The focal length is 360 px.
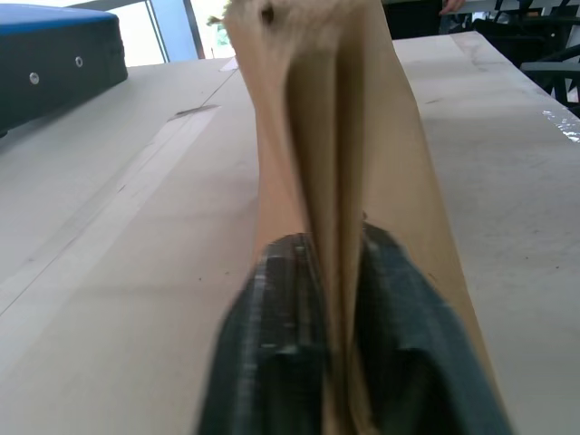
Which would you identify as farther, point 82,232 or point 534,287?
point 82,232

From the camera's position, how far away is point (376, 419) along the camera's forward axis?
0.204ft

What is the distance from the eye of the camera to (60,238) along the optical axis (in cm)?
26.3

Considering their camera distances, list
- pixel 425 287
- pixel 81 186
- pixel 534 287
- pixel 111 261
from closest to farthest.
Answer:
pixel 425 287
pixel 534 287
pixel 111 261
pixel 81 186

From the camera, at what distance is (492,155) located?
0.875 ft

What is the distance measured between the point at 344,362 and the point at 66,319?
0.19m

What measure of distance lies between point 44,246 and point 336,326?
268 millimetres

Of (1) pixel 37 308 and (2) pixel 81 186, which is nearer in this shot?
(1) pixel 37 308

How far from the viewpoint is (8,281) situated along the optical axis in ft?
0.76

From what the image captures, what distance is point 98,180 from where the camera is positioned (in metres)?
0.33

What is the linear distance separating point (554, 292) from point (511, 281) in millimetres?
18

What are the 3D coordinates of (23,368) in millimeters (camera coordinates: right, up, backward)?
(-134, -75, -176)

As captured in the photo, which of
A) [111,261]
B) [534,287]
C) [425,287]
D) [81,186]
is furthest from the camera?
[81,186]

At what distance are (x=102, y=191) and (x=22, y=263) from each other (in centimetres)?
8.7

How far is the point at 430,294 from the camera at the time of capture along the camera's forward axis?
0.06 metres

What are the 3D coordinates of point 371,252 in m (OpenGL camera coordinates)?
(0.015, -0.006, -0.066)

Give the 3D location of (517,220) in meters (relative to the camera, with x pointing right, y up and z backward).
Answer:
(0.134, -0.001, -0.209)

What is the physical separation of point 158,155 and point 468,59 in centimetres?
40.4

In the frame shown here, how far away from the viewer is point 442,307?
0.199 feet

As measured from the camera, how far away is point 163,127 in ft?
1.35

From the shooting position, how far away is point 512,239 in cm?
19.8

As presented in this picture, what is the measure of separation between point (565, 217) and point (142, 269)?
257 mm

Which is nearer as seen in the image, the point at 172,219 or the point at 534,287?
the point at 534,287
